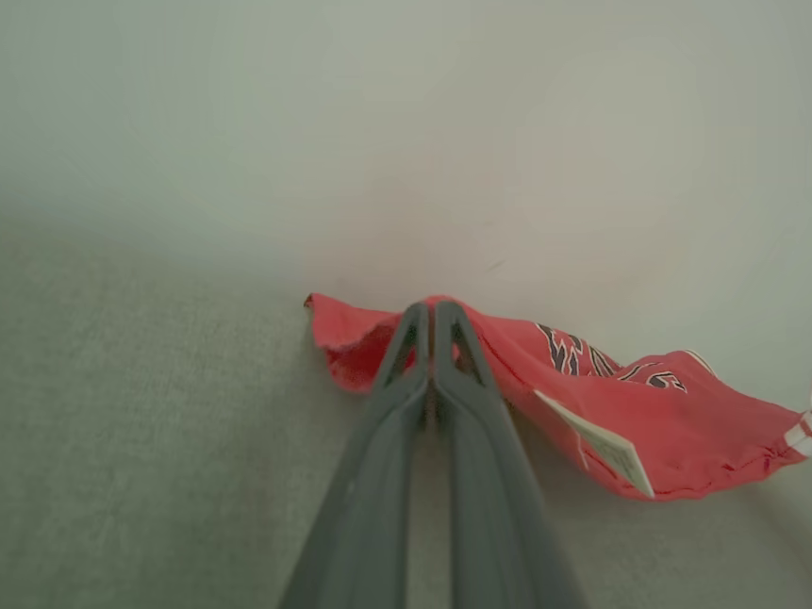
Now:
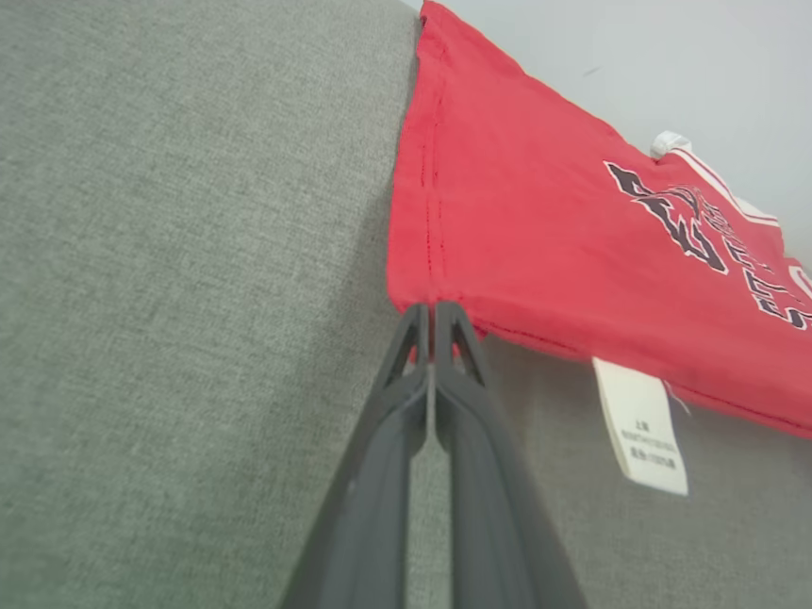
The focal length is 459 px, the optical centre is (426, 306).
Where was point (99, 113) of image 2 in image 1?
out of view
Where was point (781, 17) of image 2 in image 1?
[699, 213]
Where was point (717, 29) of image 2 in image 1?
[631, 228]
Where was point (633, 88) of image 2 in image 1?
[541, 291]
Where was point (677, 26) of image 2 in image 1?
[587, 228]
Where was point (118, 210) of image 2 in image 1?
out of view
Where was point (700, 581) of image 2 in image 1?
out of view
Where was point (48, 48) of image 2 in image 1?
out of view
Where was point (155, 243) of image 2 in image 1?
out of view
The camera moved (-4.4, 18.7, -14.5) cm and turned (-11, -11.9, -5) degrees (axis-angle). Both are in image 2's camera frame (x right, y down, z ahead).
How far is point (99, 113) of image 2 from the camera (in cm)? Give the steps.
Same point in image 1: out of view, so can't triangulate
Depth ≈ 14.9 cm
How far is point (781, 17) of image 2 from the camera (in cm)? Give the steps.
Same point in image 1: (699, 213)
Lens distortion: too large to triangulate
Depth ≈ 49.2 cm
